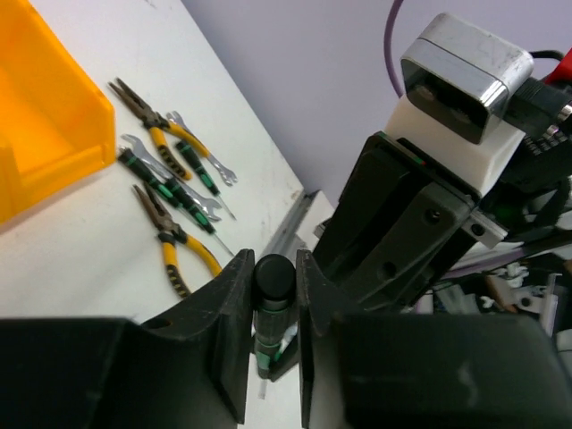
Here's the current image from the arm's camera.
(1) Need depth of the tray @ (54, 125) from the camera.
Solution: approximately 36.4 cm
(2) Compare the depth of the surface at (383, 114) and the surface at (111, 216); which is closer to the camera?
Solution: the surface at (111, 216)
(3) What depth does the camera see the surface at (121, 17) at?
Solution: approximately 51.7 cm
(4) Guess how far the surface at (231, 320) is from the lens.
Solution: approximately 7.7 cm
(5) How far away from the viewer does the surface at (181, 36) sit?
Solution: approximately 62.3 cm
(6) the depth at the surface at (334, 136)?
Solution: approximately 76.0 cm
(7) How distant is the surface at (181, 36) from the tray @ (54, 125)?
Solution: approximately 35.1 cm
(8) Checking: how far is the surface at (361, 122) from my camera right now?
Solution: approximately 73.0 cm
